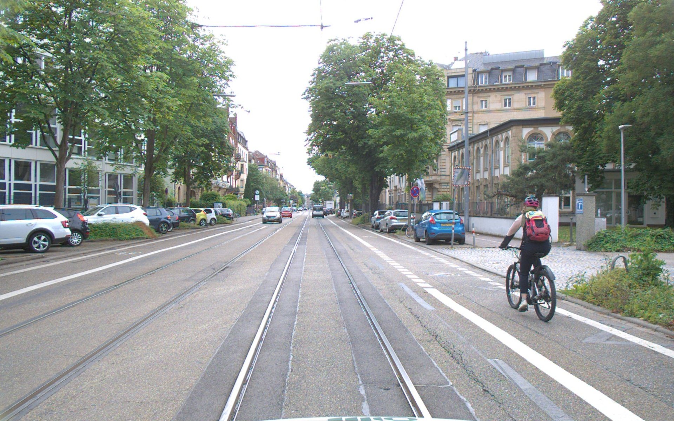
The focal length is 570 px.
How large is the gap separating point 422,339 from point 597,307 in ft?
14.9

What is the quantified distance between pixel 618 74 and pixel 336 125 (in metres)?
28.1

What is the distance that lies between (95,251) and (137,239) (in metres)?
6.21

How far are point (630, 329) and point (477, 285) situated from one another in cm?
430

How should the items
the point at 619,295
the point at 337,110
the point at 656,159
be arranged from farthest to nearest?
the point at 337,110
the point at 656,159
the point at 619,295

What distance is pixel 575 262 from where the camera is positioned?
16.5 metres

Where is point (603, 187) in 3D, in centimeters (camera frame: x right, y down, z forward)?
(1917, -137, 4164)

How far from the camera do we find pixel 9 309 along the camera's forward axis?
851cm

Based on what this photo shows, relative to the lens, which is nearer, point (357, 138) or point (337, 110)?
point (337, 110)

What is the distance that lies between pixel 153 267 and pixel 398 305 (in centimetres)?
756

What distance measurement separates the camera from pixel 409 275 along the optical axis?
13183mm

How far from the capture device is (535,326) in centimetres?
761

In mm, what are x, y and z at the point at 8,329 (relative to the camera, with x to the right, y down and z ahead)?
(-4156, 1459, 7053)

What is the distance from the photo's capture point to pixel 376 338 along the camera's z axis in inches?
266

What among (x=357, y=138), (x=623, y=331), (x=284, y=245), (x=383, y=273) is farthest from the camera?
(x=357, y=138)

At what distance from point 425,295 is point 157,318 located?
4.81m

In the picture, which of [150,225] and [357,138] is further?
[357,138]

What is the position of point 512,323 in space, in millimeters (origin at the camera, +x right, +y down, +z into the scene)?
(2337, 1524, 7782)

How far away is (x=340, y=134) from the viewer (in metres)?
54.3

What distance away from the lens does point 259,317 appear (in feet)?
25.8

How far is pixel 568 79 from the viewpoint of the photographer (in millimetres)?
36312

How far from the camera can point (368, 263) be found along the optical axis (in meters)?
15.7

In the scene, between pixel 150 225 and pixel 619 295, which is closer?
pixel 619 295
